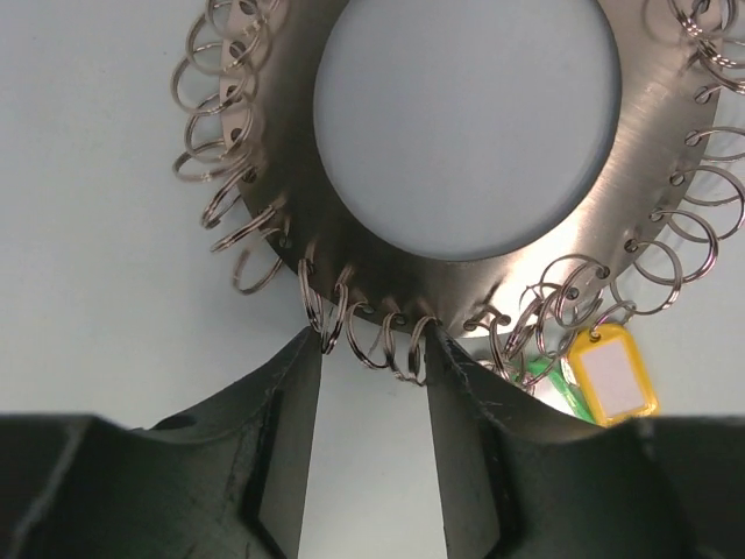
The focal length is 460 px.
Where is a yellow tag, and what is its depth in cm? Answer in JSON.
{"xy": [609, 369], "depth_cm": 15.8}
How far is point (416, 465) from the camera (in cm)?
17.2
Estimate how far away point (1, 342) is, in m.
0.158
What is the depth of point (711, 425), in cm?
3.5
